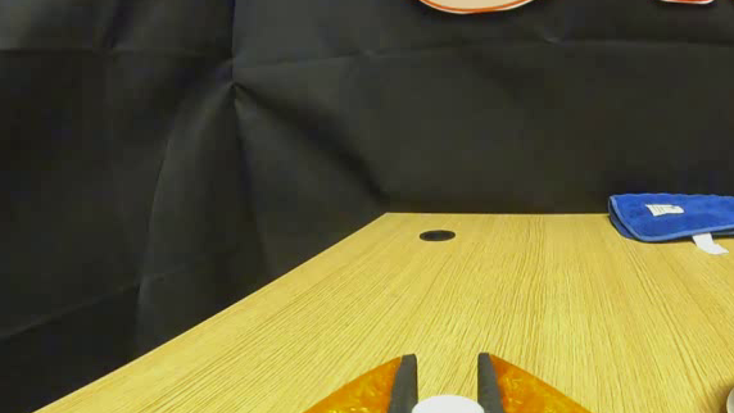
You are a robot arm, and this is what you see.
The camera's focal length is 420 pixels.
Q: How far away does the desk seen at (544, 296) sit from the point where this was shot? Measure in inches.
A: roughly 15.5 inches
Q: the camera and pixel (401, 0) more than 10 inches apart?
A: yes
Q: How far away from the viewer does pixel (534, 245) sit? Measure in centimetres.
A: roughly 55.7 centimetres
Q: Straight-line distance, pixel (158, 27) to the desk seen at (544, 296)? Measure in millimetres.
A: roughly 710 millimetres
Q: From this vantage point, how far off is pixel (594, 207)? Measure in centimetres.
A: roughly 64.1 centimetres
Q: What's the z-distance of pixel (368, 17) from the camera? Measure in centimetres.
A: roughly 68.5 centimetres
